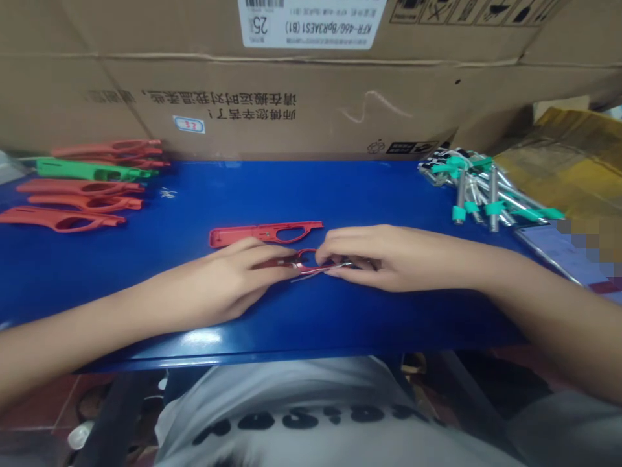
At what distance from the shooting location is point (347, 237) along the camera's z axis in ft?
0.654

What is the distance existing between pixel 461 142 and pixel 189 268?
0.526m

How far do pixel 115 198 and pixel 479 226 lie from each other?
53.6 centimetres

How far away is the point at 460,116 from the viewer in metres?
0.375

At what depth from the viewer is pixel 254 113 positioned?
0.300m

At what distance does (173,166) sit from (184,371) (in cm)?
47.7

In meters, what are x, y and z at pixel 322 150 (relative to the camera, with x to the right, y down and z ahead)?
(0.018, -0.198, 0.383)

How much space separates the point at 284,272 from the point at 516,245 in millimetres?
337

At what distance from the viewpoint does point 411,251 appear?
7.00 inches

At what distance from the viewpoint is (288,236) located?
27.4cm

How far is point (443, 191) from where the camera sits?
40.4 cm

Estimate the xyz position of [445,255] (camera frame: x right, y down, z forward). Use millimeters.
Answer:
(103, 23, 177)

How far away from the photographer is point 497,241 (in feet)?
1.103

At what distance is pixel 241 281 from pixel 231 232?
12.6 cm

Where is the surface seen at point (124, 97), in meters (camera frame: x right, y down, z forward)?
(-0.254, -0.244, 0.254)

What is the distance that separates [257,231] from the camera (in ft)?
0.895

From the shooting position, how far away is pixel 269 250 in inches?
7.84
